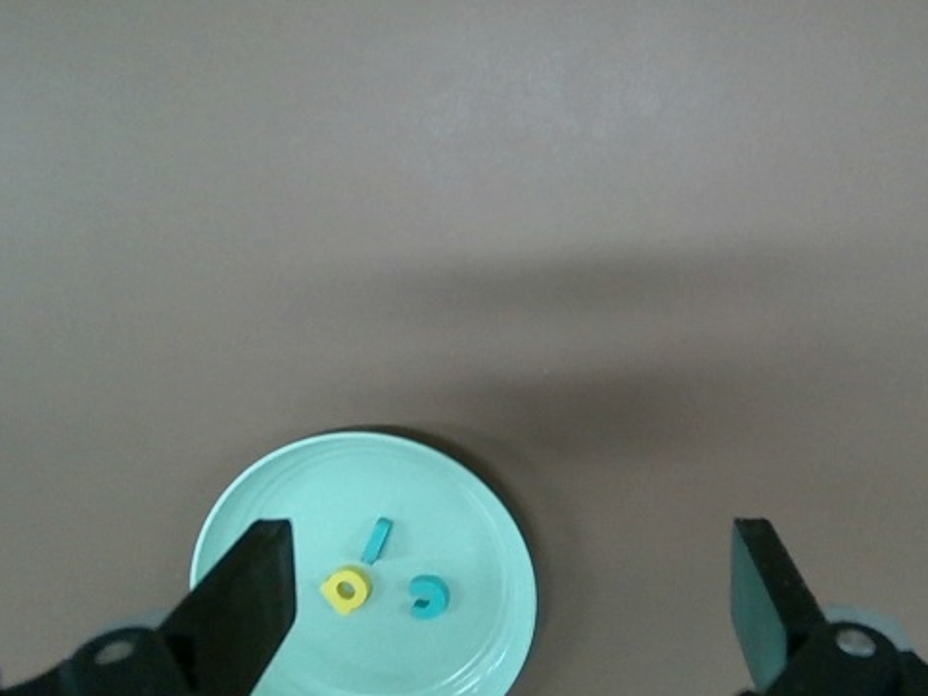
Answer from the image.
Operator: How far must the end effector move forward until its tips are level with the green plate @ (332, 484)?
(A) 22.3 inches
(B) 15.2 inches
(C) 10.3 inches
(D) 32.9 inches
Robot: C
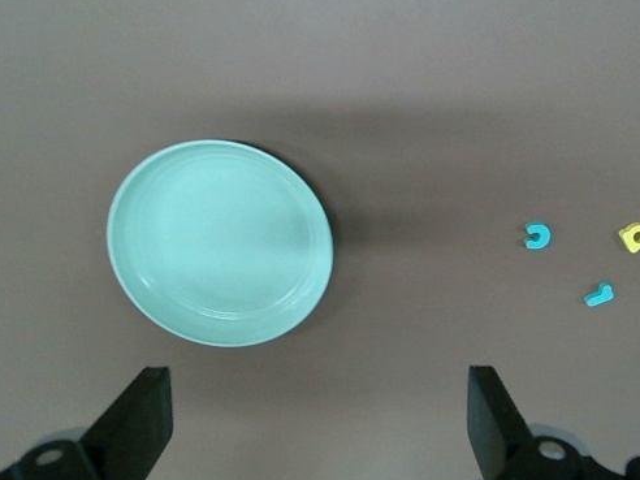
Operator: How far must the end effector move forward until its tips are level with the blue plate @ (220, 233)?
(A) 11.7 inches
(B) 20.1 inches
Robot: A
